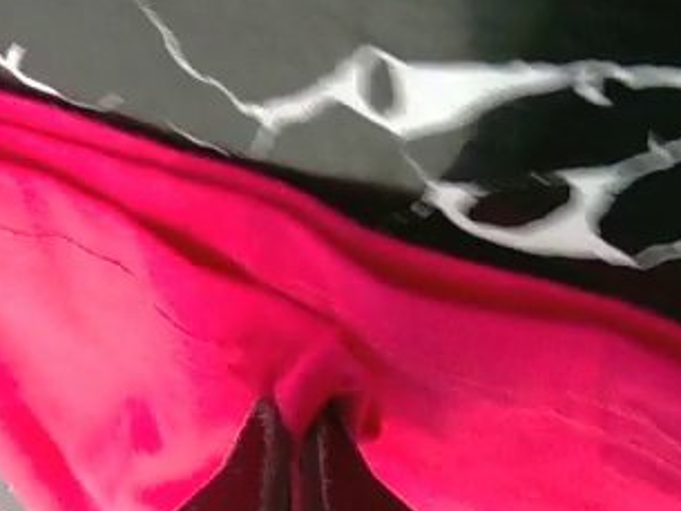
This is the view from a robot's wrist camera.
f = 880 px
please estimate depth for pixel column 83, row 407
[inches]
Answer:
8.0 inches
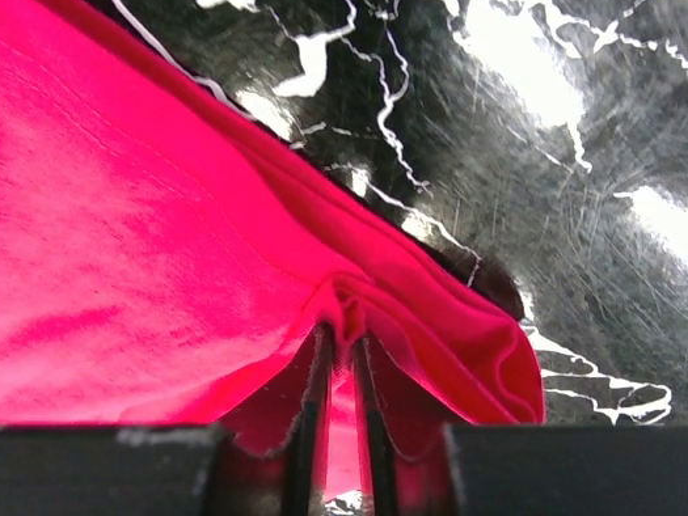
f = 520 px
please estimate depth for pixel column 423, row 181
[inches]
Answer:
5.0 inches
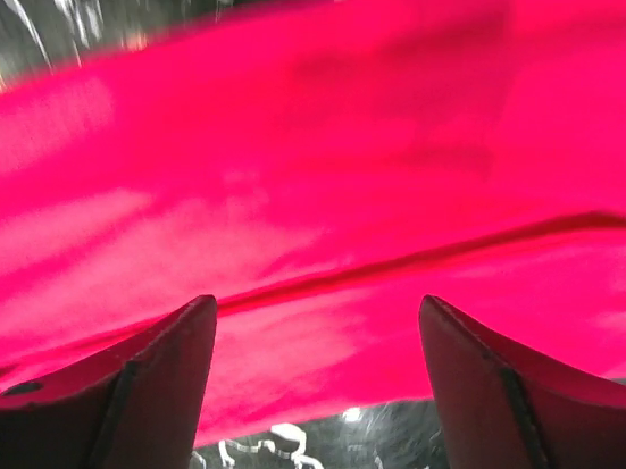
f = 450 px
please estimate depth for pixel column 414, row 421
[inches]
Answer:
10.6 inches
